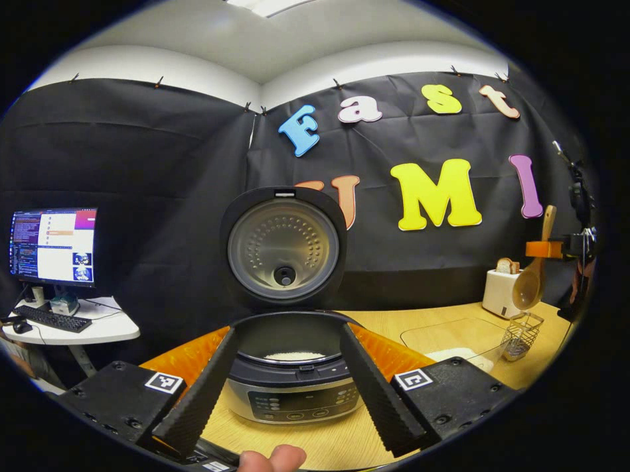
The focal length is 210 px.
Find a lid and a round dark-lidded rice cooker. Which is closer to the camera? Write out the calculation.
Lid: at (281, 223), depth ≈ 33.4 cm
Round dark-lidded rice cooker: at (290, 386), depth ≈ 14.1 cm
Comparison: 14.1 < 33.4
Answer: round dark-lidded rice cooker
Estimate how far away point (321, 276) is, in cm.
35.3
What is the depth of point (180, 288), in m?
0.836
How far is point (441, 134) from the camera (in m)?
0.566
